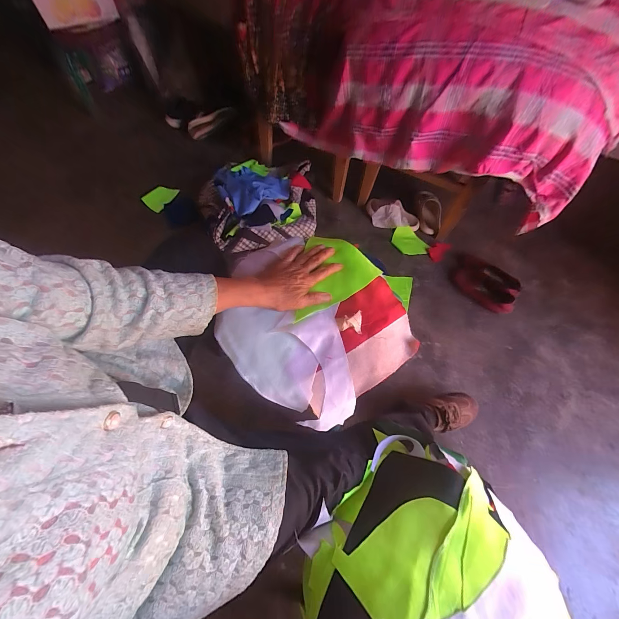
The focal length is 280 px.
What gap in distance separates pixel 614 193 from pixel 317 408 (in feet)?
3.777

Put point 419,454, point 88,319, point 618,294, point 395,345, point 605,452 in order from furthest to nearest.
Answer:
point 618,294 > point 605,452 > point 419,454 > point 395,345 > point 88,319

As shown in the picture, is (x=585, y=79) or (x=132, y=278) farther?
(x=585, y=79)

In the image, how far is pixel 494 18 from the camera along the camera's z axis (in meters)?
0.541

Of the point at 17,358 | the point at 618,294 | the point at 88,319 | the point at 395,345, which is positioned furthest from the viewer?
the point at 618,294

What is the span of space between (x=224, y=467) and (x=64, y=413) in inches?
10.68

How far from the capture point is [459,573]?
1.296ft

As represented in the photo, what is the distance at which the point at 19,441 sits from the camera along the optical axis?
17.8 cm

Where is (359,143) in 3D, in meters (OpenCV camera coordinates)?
(0.143, -0.475, 0.795)

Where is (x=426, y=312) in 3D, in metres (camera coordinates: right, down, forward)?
(0.402, 0.009, 0.960)

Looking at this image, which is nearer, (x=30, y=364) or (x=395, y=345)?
(x=30, y=364)

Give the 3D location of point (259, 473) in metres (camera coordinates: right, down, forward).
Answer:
(-0.077, 0.253, 0.431)

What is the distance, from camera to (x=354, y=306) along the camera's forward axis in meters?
0.471

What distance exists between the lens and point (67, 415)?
209 millimetres

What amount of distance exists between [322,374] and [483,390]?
0.682 m

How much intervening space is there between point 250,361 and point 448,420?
1.915 feet

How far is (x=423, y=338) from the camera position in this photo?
0.924 metres

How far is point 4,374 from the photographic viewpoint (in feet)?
0.675

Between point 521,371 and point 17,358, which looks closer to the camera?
point 17,358

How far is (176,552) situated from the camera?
331mm

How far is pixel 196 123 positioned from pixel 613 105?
51.19 inches

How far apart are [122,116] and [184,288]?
148.3 cm

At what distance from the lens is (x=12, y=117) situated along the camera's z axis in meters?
1.184
